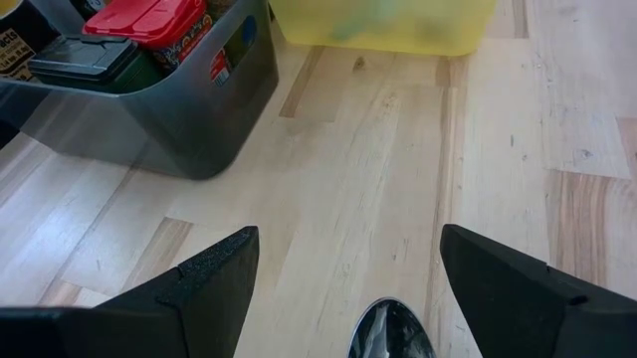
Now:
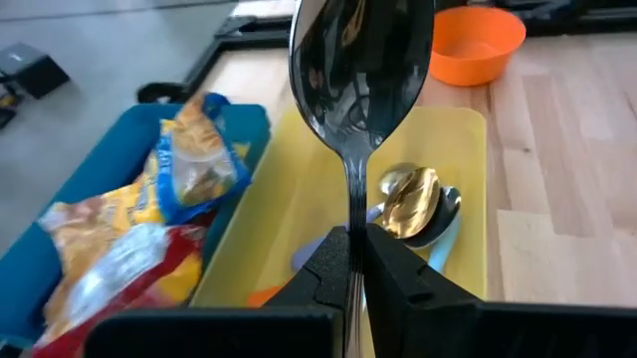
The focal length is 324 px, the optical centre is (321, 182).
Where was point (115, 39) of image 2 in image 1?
out of view
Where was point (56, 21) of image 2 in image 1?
out of view
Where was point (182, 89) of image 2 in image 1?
out of view
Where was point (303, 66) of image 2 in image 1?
moved
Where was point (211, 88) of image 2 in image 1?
out of view
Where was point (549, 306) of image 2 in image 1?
on the gripper
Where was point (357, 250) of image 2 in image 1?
on the gripper
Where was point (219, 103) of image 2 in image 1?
out of view
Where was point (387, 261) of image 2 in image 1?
on the gripper
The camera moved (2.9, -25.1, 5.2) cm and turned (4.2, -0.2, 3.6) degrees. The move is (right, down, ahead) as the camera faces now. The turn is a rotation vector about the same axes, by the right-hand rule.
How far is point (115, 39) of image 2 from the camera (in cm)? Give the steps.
Same point in image 1: out of view, so can't triangulate
Estimated depth ≈ 272.6 cm
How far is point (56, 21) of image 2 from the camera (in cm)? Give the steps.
Same point in image 1: out of view, so can't triangulate
Estimated depth ≈ 318.3 cm
